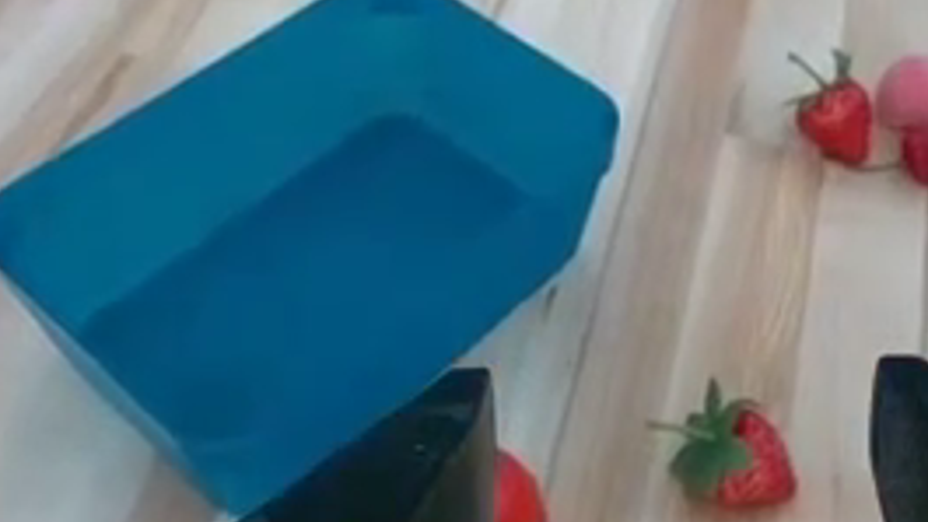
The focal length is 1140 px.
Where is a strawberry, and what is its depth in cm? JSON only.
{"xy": [730, 464], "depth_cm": 35.9}
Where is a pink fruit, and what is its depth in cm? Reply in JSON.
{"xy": [919, 85], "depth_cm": 48.1}
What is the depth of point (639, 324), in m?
0.421
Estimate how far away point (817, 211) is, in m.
0.462
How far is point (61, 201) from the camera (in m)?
0.374
